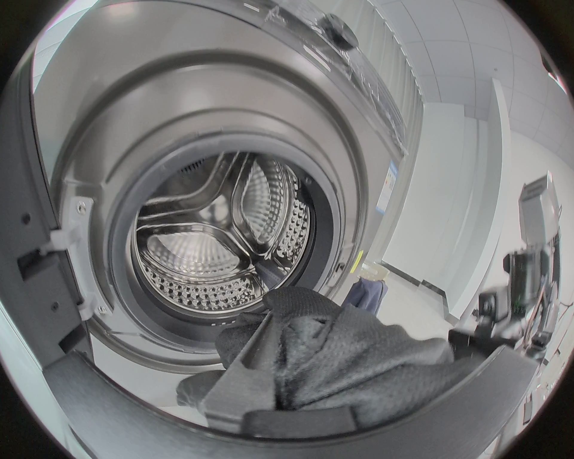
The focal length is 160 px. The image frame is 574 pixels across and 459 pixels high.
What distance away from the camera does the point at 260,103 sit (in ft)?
0.39

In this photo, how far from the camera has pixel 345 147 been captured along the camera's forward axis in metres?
0.19

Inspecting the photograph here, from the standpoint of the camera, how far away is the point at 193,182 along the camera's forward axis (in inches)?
13.64

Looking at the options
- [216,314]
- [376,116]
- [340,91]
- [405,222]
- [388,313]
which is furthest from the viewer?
[405,222]

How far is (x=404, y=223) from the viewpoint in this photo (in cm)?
190.2

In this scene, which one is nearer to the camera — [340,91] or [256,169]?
[340,91]

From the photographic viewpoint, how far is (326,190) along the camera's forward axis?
7.70 inches

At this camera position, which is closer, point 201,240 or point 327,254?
point 327,254

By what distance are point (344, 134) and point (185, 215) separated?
0.40m

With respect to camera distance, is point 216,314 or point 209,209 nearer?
point 216,314

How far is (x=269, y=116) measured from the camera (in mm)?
132

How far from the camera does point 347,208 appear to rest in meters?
0.25

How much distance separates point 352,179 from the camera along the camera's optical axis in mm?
225

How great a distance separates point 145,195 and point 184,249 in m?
0.36

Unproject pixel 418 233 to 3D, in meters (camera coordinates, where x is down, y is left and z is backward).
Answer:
(0.054, -1.834, -1.747)

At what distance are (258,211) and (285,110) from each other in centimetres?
37.2

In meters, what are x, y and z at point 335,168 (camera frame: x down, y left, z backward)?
(-0.085, -0.069, -0.202)

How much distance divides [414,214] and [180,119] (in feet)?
8.34

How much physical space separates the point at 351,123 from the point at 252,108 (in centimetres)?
13.3

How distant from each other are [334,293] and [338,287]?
16 mm

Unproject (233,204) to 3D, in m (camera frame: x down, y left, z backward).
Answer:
(-0.070, 0.149, -0.417)

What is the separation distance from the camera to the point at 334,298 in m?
0.34

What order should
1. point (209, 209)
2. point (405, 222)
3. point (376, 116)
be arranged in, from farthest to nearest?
point (405, 222)
point (209, 209)
point (376, 116)
